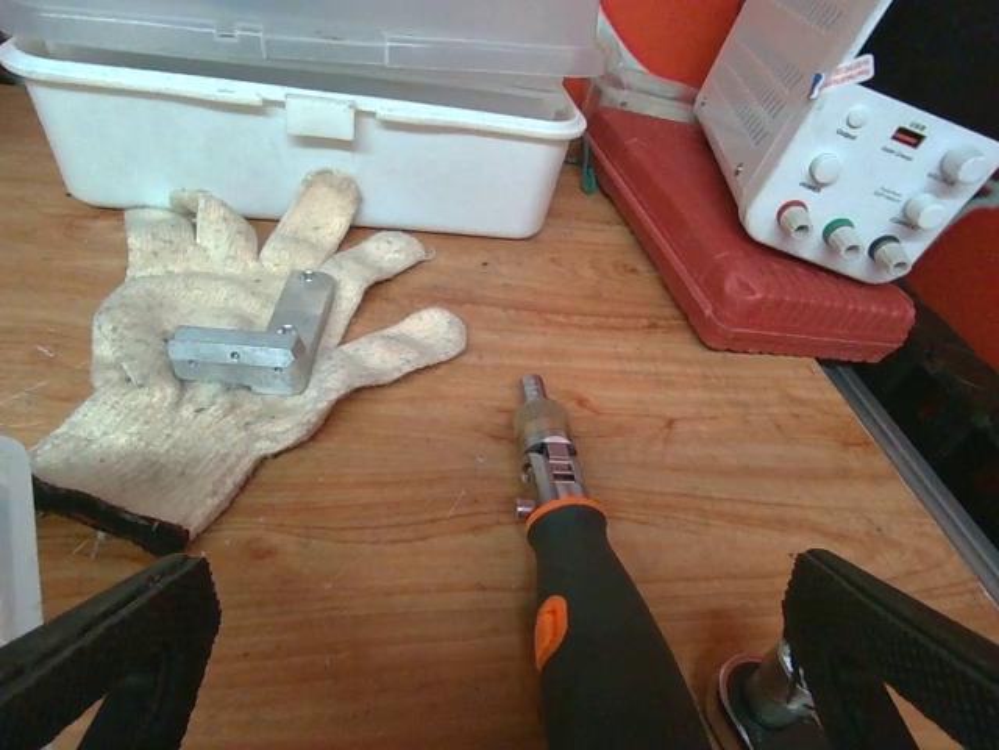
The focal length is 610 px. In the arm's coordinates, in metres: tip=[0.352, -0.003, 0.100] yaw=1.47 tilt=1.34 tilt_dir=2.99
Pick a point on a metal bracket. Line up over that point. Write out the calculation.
Metal bracket: at (258, 349)
Going straight down, the gripper lands: below the image
Gap right in the image ≈ -0.077 m
Gap up in the image ≈ 0.120 m
Image right, in the arm's axes = (cos(yaw), sin(yaw)) = (cos(1.47), sin(1.47)) = (0.101, 0.995)
Image up, in the arm's axes = (-sin(yaw), cos(yaw)) = (-0.995, 0.101)
Move = gap right · image right + gap up · image up = -0.077 · (0.101, 0.995) + 0.120 · (-0.995, 0.101) = (-0.127, -0.064) m
New position = tip + move = (0.352, -0.003) + (-0.127, -0.064) = (0.225, -0.067) m
Distance to move = √((-0.127)² + (-0.064)²) = 0.142 m
Lined up before moving (within 0.02 m)? 0.142 ≥ 0.02, so no
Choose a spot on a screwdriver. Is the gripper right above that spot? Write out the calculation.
Screwdriver: at (601, 627)
Going straight down, the gripper lands: below the image
Gap right in the image ≈ 0.037 m
Gap up in the image ≈ 0.025 m
Image right, in the arm's axes = (cos(yaw), sin(yaw)) = (cos(1.47), sin(1.47)) = (0.101, 0.995)
Image up, in the arm's axes = (-sin(yaw), cos(yaw)) = (-0.995, 0.101)
Move = gap right · image right + gap up · image up = 0.037 · (0.101, 0.995) + 0.025 · (-0.995, 0.101) = (-0.021, 0.039) m
New position = tip + move = (0.352, -0.003) + (-0.021, 0.039) = (0.331, 0.036) m
Distance to move = √((-0.021)² + 0.039²) = 0.044 m
Lined up (within 0.02 m)? 0.044 ≥ 0.02, so no
